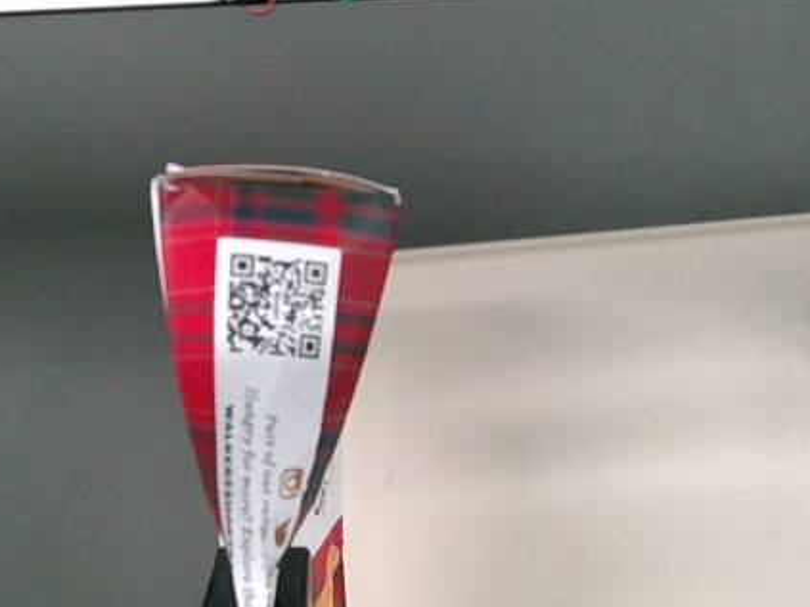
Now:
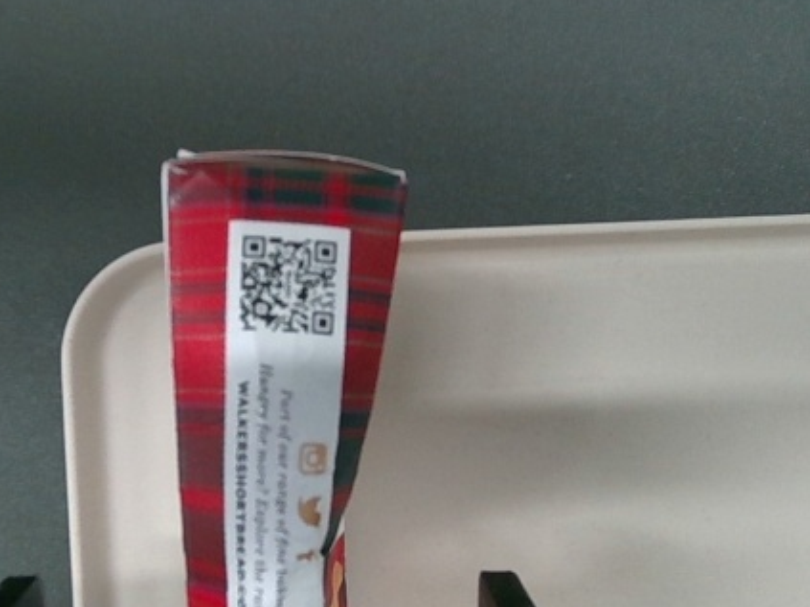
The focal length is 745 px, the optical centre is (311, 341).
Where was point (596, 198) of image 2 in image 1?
[532, 220]
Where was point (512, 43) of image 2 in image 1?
[482, 135]
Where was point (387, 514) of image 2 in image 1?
[425, 395]
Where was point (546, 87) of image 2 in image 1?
[502, 159]
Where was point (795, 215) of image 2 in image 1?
[642, 224]
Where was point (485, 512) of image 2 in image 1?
[477, 392]
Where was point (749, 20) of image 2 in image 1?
[614, 116]
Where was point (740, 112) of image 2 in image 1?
[610, 168]
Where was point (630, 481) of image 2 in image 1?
[555, 373]
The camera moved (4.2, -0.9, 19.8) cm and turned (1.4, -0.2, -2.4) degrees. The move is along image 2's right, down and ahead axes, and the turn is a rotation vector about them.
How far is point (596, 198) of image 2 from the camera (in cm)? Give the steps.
Same point in image 1: (532, 220)
Lens distortion: small
With the camera's turn undone = (532, 220) rotated by (-1.4, 0.2, 2.4) degrees = (539, 248)
Shift in x = 539 − 596 = -57 px
Pixels from centre = 539 − 311 = 228 px
Depth = (focal length × move right − pixels from centre × move ahead) / shift = (745 × 4.2 − 228 × 19.8) / (-57) = (3129 − 4514.4) / (-57) = -1385.4 / (-57) = 24.3 cm
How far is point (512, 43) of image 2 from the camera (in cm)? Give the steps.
Same point in image 1: (482, 135)
Lens distortion: small
With the camera's turn undone = (482, 135) rotated by (-1.4, 0.2, 2.4) degrees = (492, 162)
Shift in y = 162 − 43 = 119 px
Pixels from centre = 162 − 341 = -179 px
Depth = (focal length × move down − pixels from centre × move ahead) / shift = (745 × (-0.9) − (-179) × 19.8) / 119 = (-670.5 − (-3544.2)) / 119 = 2873.7 / 119 = 24.1 cm
